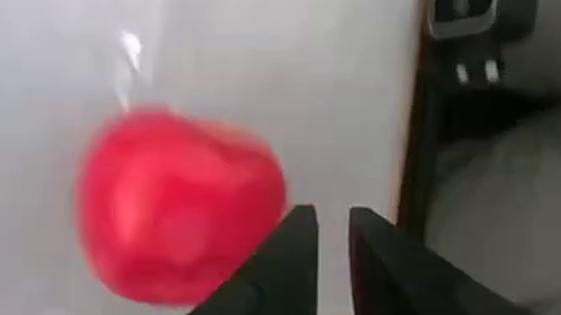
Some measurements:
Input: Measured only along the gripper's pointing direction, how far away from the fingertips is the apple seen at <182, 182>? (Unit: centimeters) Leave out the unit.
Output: 5.7
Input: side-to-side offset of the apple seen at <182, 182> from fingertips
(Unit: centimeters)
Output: left by 4.4
